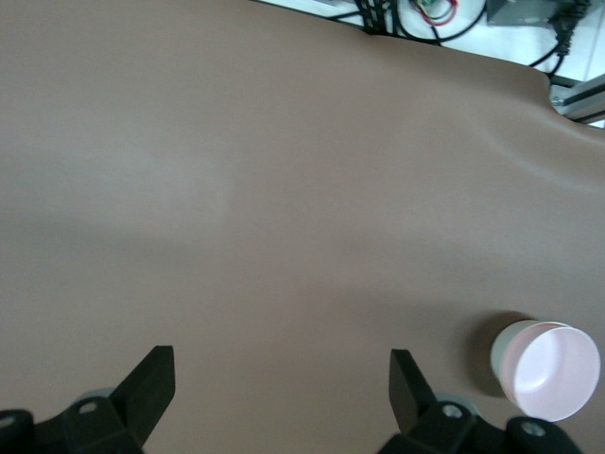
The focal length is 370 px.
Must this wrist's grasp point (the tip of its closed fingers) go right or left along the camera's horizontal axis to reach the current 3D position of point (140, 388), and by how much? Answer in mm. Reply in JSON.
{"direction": "left", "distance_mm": 44}

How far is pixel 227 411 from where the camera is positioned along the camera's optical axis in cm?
47.5

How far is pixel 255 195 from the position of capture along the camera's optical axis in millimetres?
468

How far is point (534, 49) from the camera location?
474 mm

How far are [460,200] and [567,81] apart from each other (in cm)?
20.7

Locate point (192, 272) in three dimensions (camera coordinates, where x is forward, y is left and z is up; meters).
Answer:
(0.469, 0.145, -0.053)

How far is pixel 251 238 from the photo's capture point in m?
0.47

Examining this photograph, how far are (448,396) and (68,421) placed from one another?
490 millimetres

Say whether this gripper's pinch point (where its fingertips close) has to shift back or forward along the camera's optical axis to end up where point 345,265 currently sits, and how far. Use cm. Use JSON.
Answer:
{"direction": "forward", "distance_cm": 31.1}

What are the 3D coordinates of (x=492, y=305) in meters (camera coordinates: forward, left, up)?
(0.483, -0.249, -0.098)

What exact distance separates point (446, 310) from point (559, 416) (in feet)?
0.58

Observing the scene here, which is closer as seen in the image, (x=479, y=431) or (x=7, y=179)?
(x=479, y=431)

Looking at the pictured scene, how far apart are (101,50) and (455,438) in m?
0.54

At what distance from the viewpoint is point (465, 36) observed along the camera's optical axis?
1.545ft

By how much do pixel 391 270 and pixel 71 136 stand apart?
17.42 inches

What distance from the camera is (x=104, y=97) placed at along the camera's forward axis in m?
0.46

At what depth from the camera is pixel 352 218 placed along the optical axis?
473mm

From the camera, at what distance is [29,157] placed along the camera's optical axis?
1.499ft

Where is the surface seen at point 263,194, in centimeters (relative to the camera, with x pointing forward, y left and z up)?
(46.9, 5.4, 4.7)

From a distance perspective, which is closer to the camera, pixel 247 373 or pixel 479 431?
pixel 479 431

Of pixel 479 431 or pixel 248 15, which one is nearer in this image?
pixel 479 431

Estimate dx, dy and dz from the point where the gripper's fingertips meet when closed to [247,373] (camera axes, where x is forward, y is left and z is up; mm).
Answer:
(311, 65, -122)

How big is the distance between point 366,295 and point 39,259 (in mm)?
421

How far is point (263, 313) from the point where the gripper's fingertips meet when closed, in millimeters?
315

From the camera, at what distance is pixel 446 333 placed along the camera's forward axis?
482 mm
